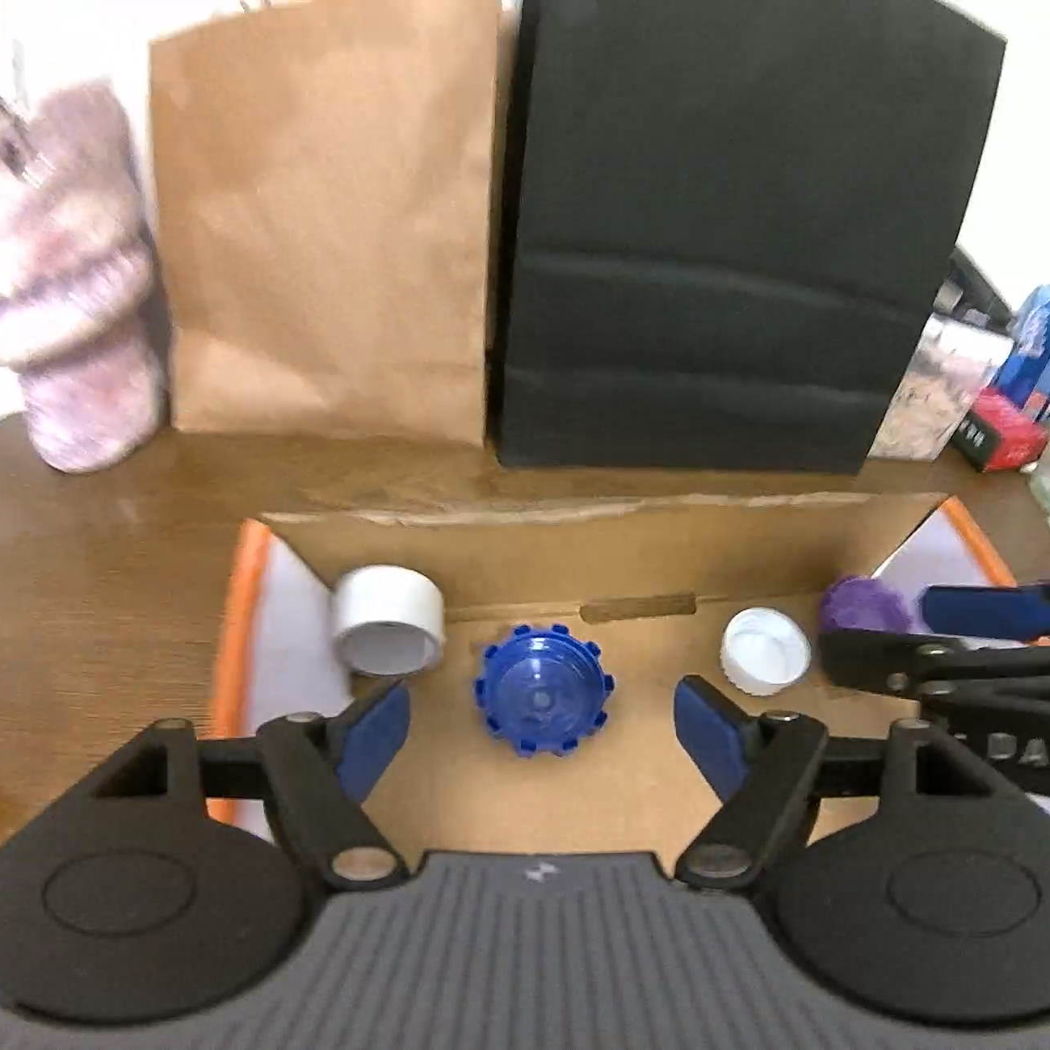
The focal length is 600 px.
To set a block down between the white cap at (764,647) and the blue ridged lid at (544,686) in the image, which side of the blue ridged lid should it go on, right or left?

right

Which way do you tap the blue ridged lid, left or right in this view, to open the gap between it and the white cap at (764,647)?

left

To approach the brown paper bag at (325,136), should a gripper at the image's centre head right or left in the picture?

left

